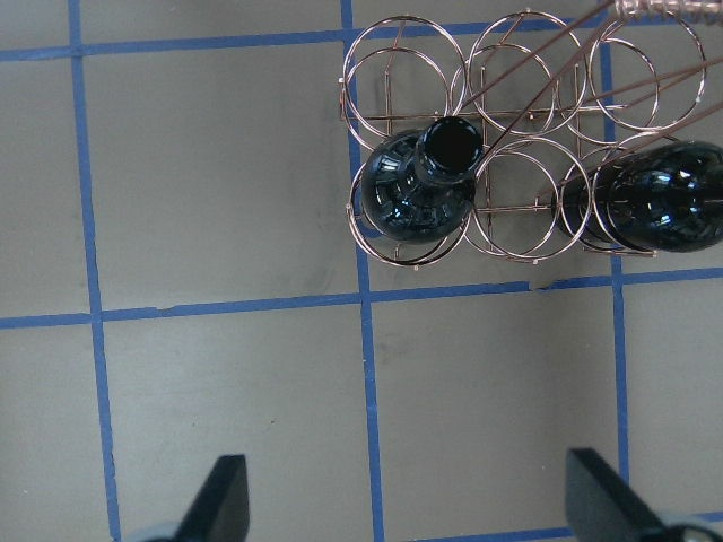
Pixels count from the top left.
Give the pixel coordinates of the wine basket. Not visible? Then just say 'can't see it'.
<481, 114>
